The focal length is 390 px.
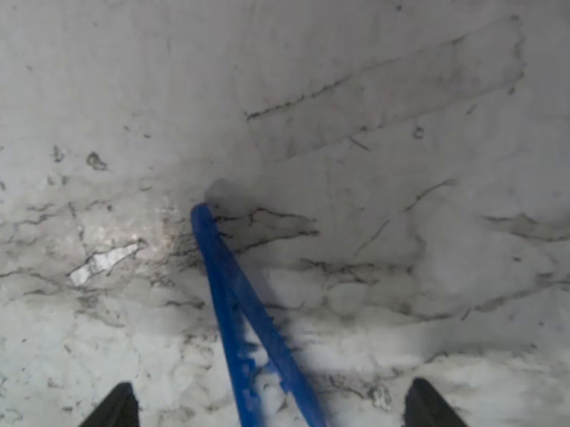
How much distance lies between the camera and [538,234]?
0.094m

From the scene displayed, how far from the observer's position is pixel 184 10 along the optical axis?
75 mm

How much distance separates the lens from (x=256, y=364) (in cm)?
11.3

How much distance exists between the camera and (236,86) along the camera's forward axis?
0.081 m

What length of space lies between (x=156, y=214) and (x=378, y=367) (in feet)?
0.239

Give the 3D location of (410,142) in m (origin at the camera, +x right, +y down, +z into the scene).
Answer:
(0.027, -0.015, 0.086)

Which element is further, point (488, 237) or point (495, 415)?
point (495, 415)

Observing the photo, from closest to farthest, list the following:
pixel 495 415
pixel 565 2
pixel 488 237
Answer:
pixel 565 2 → pixel 488 237 → pixel 495 415

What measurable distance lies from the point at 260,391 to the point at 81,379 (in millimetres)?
55

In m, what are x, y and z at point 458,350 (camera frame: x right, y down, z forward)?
(0.046, 0.034, 0.109)

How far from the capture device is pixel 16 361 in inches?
4.59

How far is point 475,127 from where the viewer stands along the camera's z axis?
84 millimetres

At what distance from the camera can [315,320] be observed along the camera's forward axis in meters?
0.106

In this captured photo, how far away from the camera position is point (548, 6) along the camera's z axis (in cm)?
7.4

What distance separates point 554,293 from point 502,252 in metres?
0.018

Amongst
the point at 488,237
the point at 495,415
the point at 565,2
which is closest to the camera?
the point at 565,2

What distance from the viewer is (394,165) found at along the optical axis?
8.8 centimetres

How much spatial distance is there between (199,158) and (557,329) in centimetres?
10.0

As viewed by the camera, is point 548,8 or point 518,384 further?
point 518,384

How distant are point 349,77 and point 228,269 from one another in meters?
0.051

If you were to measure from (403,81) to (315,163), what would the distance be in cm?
2.5

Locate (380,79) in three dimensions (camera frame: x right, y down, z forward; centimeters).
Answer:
(2.0, -2.7, 8.0)
